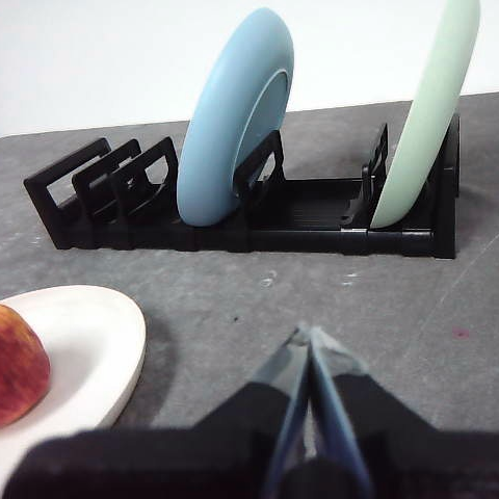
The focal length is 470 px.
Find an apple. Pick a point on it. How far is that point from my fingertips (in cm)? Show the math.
Where the fingertips would meet: at (310, 338), depth ≈ 13.4 cm
Apple: at (1, 366), depth ≈ 26.8 cm
Forward = object depth − fingertip depth = 26.8 − 13.4 = 13.4 cm
Right of the fingertips ≈ -17.6 cm
Down from the fingertips ≈ 4.2 cm
Distance = √(forward² + right² + down²) = √(13.4² + (-17.6)² + 4.2²) = 22.5 cm
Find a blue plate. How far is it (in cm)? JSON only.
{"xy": [231, 129], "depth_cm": 34.8}
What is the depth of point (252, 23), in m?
0.339
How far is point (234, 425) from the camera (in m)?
0.078
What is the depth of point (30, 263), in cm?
47.4
